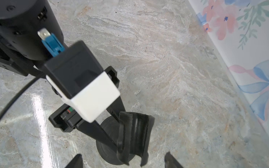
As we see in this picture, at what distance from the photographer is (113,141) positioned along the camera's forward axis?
154mm

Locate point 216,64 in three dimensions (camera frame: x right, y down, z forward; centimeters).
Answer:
(28.8, -6.4, 45.9)

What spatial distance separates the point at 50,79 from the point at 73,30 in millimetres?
378

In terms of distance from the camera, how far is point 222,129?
384mm

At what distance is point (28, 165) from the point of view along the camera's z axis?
9.97 inches

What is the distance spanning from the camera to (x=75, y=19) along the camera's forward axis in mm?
402

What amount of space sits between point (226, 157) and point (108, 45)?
0.468 m

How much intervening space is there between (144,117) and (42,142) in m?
0.291

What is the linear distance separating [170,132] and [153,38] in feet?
0.969

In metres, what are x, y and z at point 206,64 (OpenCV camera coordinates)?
(0.250, -0.062, 0.450)

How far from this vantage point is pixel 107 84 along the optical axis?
8.6 cm

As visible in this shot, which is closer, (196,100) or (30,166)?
(30,166)

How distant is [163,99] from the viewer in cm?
37.4

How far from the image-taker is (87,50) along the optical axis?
0.081 meters

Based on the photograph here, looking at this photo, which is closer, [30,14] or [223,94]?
[30,14]

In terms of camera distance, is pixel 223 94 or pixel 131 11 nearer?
pixel 223 94

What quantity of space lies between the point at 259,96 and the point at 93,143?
53.1 cm

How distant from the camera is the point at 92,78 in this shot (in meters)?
0.081

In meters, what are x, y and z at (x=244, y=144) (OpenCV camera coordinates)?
(0.329, 0.170, 0.383)

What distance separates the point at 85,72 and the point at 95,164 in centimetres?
28.6

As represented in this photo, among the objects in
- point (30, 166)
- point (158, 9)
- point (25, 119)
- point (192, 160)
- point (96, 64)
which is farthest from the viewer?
point (158, 9)

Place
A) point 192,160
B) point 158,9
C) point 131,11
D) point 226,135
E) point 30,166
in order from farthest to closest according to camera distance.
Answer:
point 158,9 > point 131,11 > point 226,135 > point 192,160 > point 30,166

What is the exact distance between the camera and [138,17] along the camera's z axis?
1.496 feet
